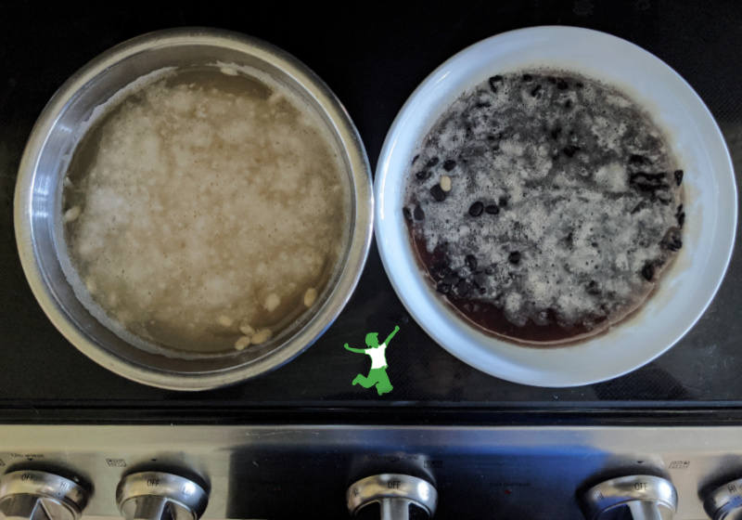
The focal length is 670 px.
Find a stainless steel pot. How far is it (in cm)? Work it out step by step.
Pixel: (48, 204)
Opposite edges: (162, 32), (185, 388)
Apparent size = √((185 − 162)² + (388 − 32)²) = 357 px
Physical size ≈ 23.0 cm
Distance = focal length × physical size ÷ apparent size = 670 × 23.0 ÷ 357 = 43.2 cm
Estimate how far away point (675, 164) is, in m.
0.470
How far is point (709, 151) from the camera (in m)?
0.453
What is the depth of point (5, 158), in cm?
46.2
